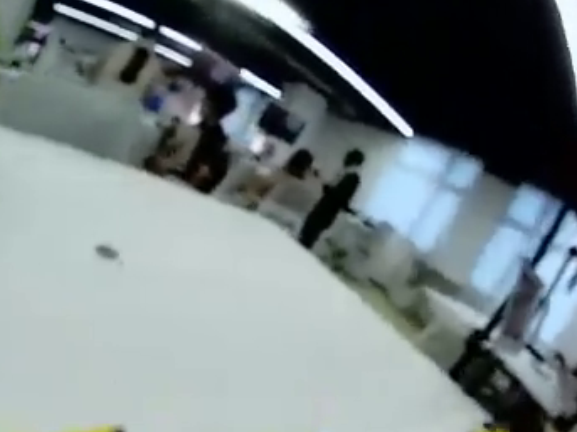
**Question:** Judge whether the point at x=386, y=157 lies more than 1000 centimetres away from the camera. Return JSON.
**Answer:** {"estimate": false}

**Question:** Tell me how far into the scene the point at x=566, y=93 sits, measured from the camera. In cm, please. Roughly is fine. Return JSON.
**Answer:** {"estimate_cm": 230}

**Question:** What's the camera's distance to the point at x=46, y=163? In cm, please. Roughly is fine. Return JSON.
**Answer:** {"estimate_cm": 60}

